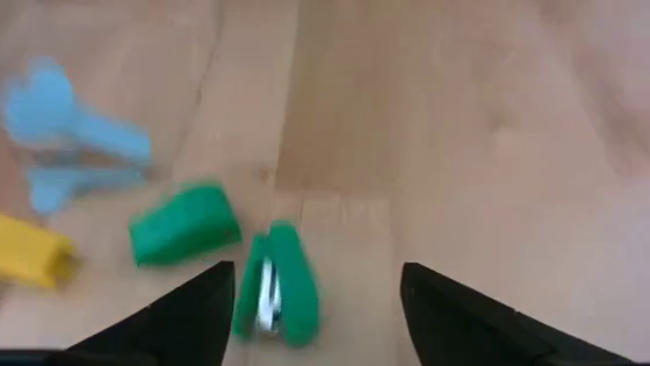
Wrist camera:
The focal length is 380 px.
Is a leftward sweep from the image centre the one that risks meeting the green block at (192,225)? Yes
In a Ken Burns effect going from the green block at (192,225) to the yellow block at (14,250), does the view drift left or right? Left
